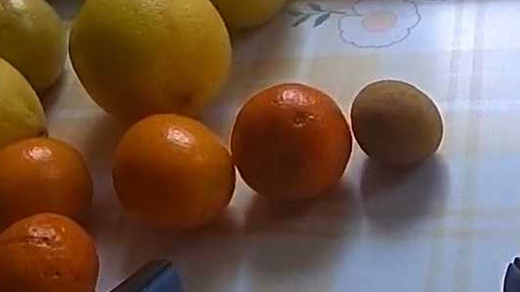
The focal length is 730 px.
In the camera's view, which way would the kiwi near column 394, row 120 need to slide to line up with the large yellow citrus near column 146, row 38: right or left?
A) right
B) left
B

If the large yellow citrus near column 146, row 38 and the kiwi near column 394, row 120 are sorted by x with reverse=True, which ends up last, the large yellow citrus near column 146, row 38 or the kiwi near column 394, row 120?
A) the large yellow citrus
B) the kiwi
A

